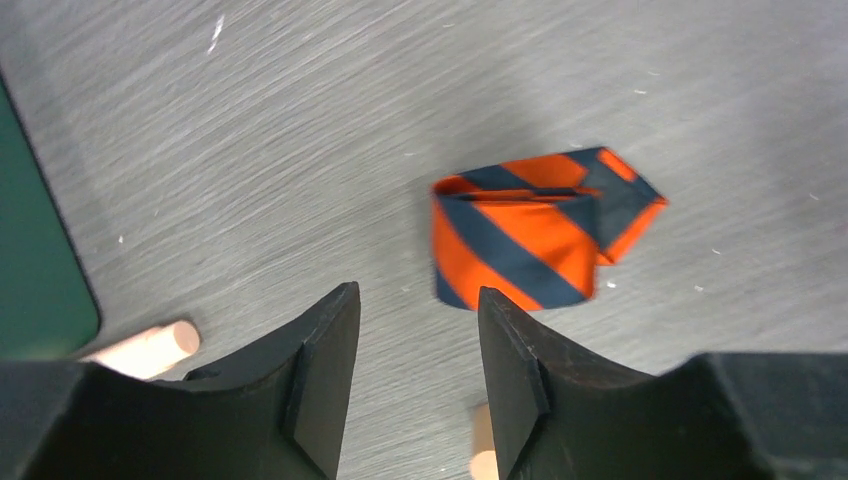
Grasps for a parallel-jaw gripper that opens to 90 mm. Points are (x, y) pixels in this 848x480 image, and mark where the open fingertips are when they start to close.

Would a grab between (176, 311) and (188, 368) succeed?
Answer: Yes

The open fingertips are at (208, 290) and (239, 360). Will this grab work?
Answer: No

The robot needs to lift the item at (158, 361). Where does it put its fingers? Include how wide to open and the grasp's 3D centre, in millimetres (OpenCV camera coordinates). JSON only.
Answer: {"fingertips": [[146, 313], [172, 375]], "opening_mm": 49, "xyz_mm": [-190, 75, 308]}

